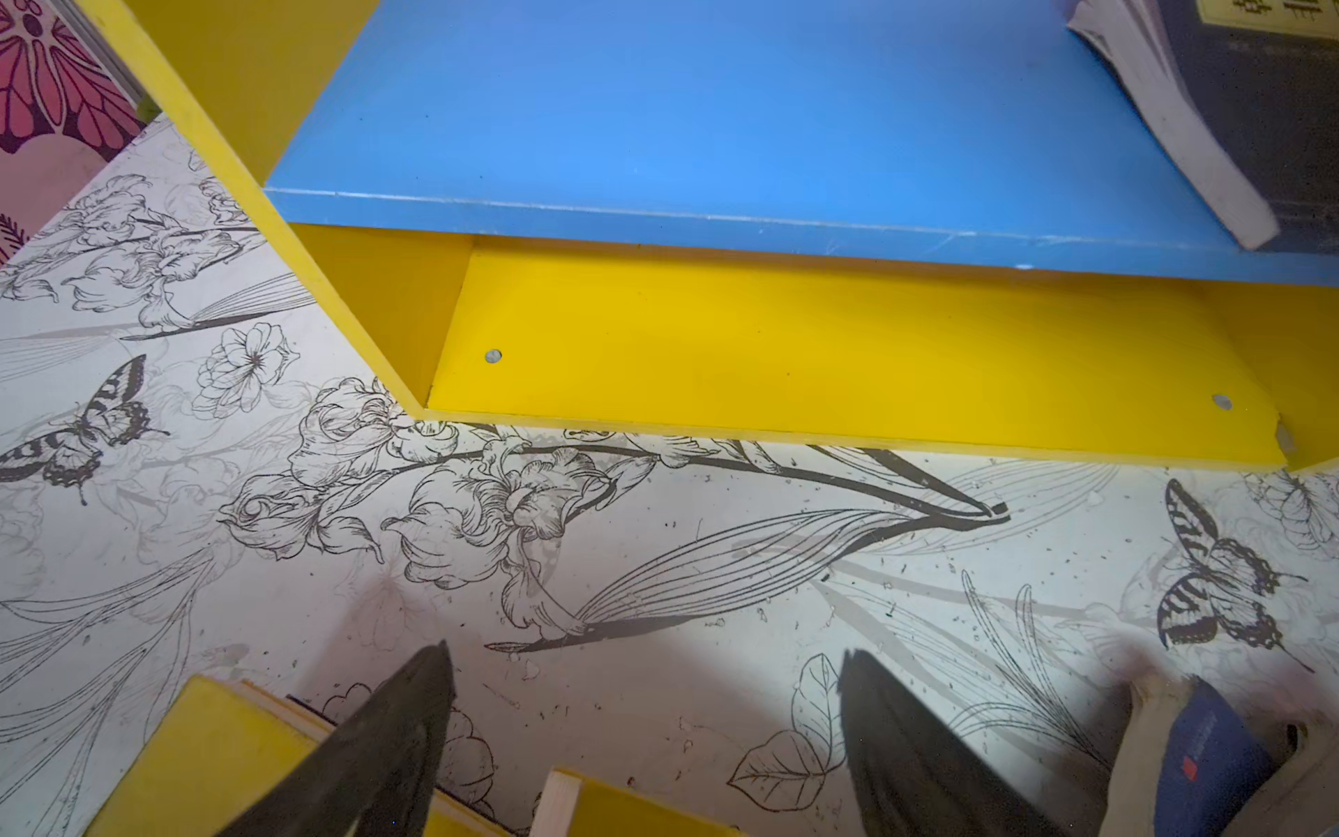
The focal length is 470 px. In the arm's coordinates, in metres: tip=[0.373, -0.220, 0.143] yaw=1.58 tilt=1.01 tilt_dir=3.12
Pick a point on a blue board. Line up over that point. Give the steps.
Blue board: pixel (872, 129)
Where the gripper would land: (625, 698)
Error right in the picture ≈ 0.081 m
Error up in the picture ≈ 0.158 m
Picture right, in the arm's axes = (cos(yaw), sin(yaw)) = (cos(1.58), sin(1.58)) = (-0.009, 1.000)
Picture up, in the arm's axes = (-sin(yaw), cos(yaw)) = (-1.000, -0.009)
Move = error right × picture right + error up × picture up = 0.081 × (-0.009, 1.000) + 0.158 × (-1.000, -0.009) = (-0.159, 0.080) m
New position = tip + move = (0.373, -0.220) + (-0.159, 0.080) = (0.214, -0.140) m
Distance to move = √((-0.159)² + 0.080²) = 0.178 m
Lined up before moving (within 0.02 m)? 0.178 ≥ 0.02, so no
